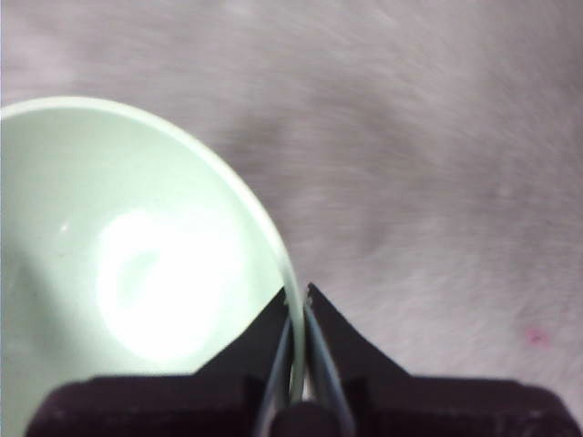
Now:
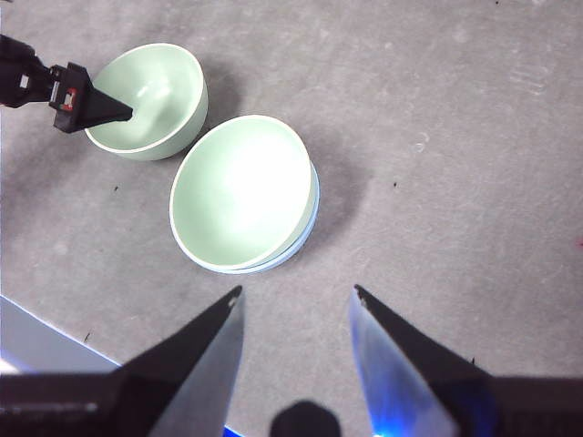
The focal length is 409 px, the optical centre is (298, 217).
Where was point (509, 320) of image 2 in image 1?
out of view
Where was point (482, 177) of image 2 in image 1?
[347, 252]
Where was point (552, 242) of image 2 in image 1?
[488, 344]
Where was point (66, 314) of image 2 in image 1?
out of view
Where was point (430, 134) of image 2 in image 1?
hidden
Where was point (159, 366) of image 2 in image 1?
on the gripper
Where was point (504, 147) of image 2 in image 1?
[367, 188]
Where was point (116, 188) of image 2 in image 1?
out of view
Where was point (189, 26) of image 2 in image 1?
out of view
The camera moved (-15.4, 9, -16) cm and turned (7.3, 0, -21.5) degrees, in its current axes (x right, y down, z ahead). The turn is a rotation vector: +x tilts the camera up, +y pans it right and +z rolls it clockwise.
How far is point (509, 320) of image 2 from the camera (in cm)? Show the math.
Match in image 1: out of view, so can't triangulate
Estimated depth: about 32.7 cm
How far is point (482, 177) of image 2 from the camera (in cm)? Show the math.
Match in image 1: (347, 252)
Lens distortion: small
With the camera's turn undone = (347, 252) rotated by (-7.3, 0, 21.5) degrees = (322, 320)
Shift in x = 322 - 482 = -160 px
Pixels from centre = 322 - 298 = 24 px
Depth = (focal length * move right - pixels from centre * move ahead) / shift = (409 * (-15.4) - 24 * (-16)) / (-160) = (-6298.6 - (-384)) / (-160) = -5914.6 / (-160) = 37.0 cm
